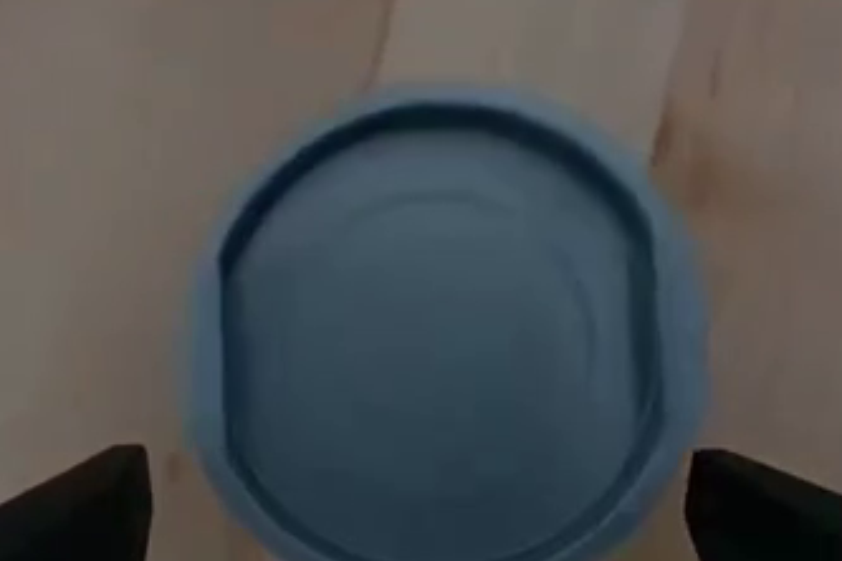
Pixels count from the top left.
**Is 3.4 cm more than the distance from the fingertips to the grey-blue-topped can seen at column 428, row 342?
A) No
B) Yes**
B

